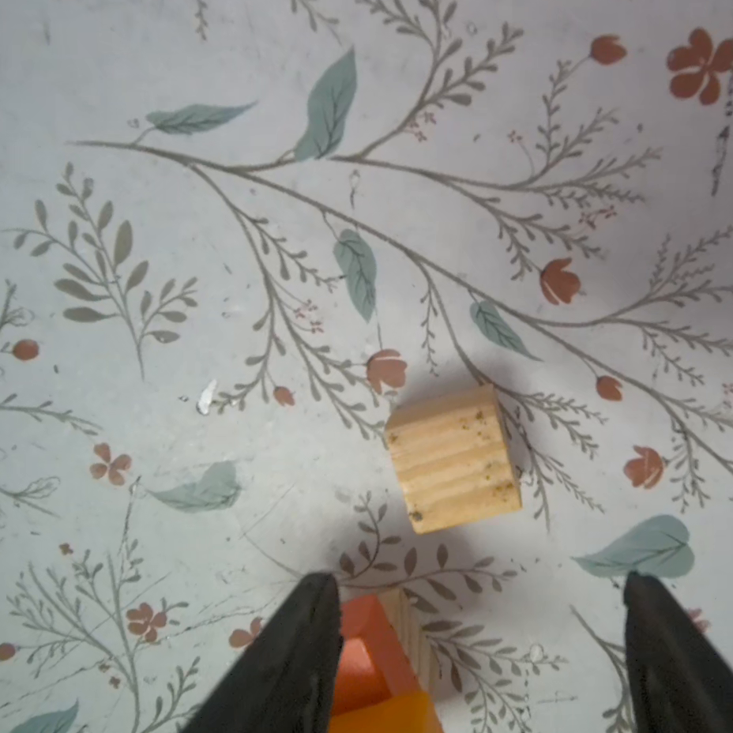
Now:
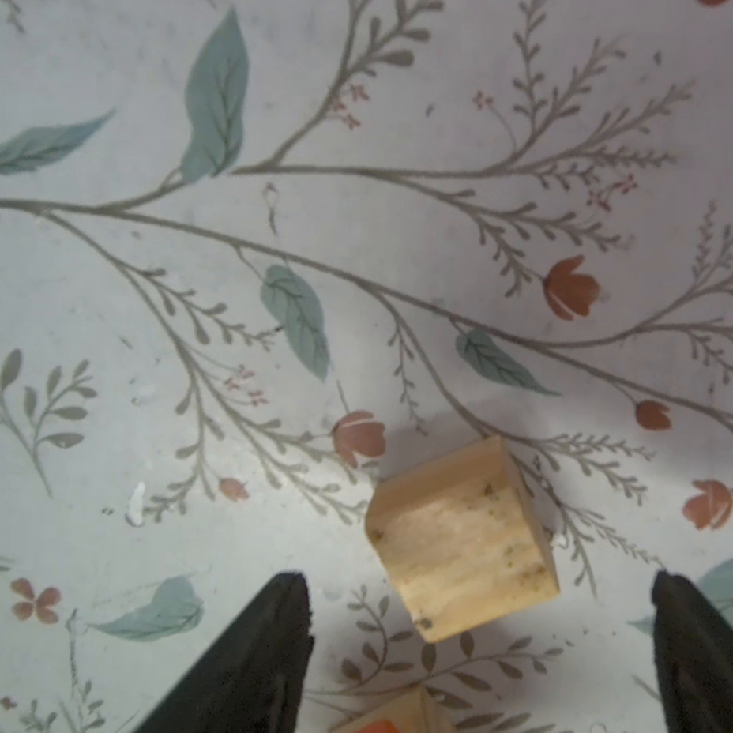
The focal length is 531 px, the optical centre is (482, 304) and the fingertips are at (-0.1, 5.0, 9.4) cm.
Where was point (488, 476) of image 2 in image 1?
[481, 408]
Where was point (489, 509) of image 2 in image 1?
[478, 431]
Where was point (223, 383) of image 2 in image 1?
[293, 311]
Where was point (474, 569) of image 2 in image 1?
[461, 476]
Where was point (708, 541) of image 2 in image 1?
[641, 498]
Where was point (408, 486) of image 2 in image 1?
[419, 410]
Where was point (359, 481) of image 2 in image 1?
[381, 405]
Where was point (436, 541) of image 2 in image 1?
[434, 450]
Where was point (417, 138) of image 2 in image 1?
[465, 155]
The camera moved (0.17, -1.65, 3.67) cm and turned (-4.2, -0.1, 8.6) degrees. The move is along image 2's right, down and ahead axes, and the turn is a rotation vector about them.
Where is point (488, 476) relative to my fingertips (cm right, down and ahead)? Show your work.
Same point in image 1: (481, 408)
Lens distortion: small
Without the rotation = (481, 408) rotated by (4.2, 0.1, -8.6) degrees = (494, 367)
Parallax in y = 367 − 476 = -109 px
Pixels from centre = 367 − 304 = 63 px
Depth = (focal length × move down − pixels from centre × move ahead) / parallax = (531 × (-1.65) − 63 × 3.67) / (-109) = (-876.15 − 231.21) / (-109) = -1107.36 / (-109) = 10.2 cm
Right of the camera ≈ 0.1 cm
Down from the camera ≈ 3.1 cm
Offset = (right, down, depth) − fingertips = (0.1, 3.1, 10.2) − (-0.1, 5.0, 9.4) = (0.2, -1.9, 0.8) cm
If I closed now, would that point be between the fingertips? no
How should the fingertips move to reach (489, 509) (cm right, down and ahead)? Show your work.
Same point in image 1: (478, 431)
Lens distortion: small
Without the rotation = (478, 431) rotated by (4.2, 0.1, -8.6) degrees = (495, 390)
Parallax in y = 390 − 509 = -119 px
Pixels from centre = 390 − 304 = 86 px
Depth = (focal length × move down − pixels from centre × move ahead) / parallax = (531 × (-1.65) − 86 × 3.67) / (-119) = (-876.15 − 315.62) / (-119) = -1191.77 / (-119) = 10.0 cm
Right of the camera ≈ 0.1 cm
Down from the camera ≈ 3.6 cm
Offset = (right, down, depth) − fingertips = (0.1, 3.6, 10.0) − (-0.1, 5.0, 9.4) = (0.2, -1.4, 0.6) cm
If I closed now, would that point be between the fingertips? maybe
